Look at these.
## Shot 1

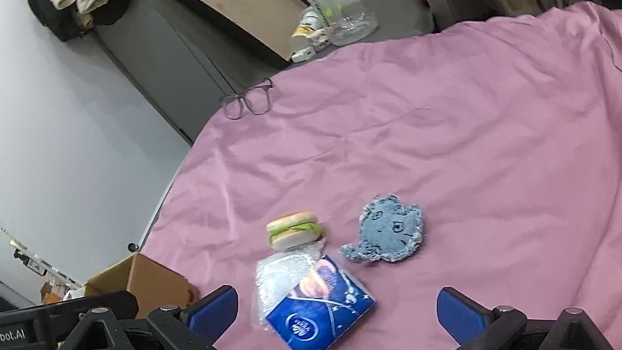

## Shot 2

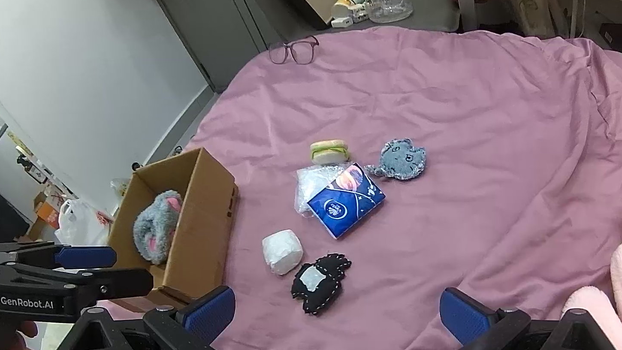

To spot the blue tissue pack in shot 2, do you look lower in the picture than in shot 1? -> no
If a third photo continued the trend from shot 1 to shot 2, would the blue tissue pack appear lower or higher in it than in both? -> higher
